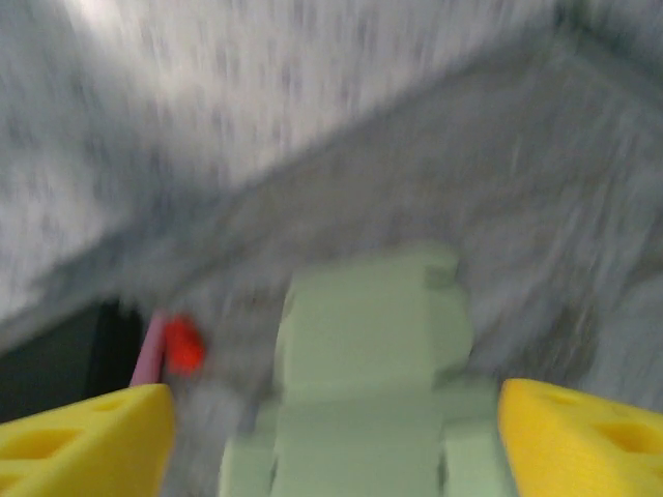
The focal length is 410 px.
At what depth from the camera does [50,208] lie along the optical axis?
2.082 feet

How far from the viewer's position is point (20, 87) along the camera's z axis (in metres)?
0.500

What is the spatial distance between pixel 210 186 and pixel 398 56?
0.349 m

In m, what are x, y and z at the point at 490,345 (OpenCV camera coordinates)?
(0.133, 0.081, 0.340)

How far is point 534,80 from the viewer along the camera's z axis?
47.7 cm

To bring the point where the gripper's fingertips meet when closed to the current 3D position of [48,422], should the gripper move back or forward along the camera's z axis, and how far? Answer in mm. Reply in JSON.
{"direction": "back", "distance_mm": 20}

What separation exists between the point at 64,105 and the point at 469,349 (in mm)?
573

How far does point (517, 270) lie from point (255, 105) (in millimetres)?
412

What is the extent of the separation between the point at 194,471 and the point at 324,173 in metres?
0.390

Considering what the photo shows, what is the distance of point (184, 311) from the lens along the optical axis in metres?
0.549

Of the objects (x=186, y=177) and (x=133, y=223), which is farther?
(x=133, y=223)

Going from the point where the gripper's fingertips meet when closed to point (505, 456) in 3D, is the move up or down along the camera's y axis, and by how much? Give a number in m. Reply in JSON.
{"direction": "down", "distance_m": 0.107}

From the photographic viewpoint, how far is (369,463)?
12.43 inches

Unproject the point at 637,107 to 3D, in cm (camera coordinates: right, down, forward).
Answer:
(30.0, -14.0, 39.4)

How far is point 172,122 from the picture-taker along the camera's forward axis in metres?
0.570

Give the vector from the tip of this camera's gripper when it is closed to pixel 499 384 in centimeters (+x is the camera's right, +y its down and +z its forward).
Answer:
(13.2, 7.3, 22.7)

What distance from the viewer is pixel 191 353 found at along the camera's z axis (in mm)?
472

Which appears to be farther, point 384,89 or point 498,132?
point 384,89

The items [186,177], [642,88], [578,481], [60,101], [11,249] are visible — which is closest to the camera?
[578,481]

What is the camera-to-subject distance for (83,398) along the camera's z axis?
0.447 metres

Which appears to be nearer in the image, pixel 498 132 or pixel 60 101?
pixel 498 132

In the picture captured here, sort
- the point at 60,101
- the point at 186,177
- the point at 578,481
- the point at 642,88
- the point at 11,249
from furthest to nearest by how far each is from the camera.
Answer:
the point at 11,249 > the point at 186,177 > the point at 60,101 > the point at 642,88 > the point at 578,481

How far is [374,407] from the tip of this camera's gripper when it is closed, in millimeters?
268

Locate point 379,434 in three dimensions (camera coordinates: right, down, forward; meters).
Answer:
(0.038, 0.149, 0.324)

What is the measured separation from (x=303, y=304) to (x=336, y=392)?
0.118 m

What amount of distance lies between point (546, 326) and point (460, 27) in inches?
16.62

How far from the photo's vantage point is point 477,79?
1.720 ft
